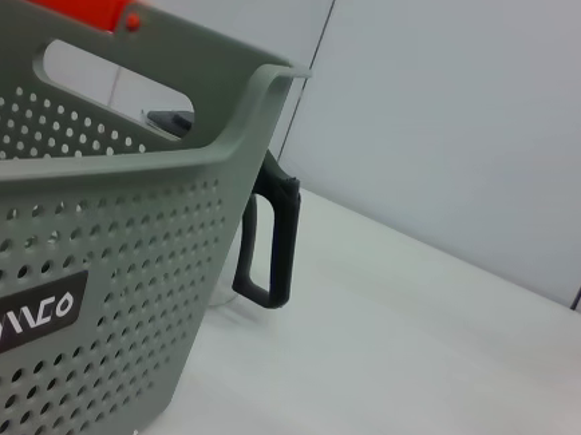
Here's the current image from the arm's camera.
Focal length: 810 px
Question: camera distance: the point at (236, 328) less than the point at (384, 220)?
Answer: Yes

Question: Which one is closer to the lens, the point at (31, 102) or the point at (541, 129), in this image?
Answer: Comparing the point at (31, 102) with the point at (541, 129), the nearer to the camera is the point at (31, 102).

Question: Distance of the point at (54, 352) from the lens in inches?
Answer: The picture puts the point at (54, 352) at a depth of 11.1 inches.

Question: Is the point at (508, 248) more than 80 inches from where the picture was taken?
Answer: No

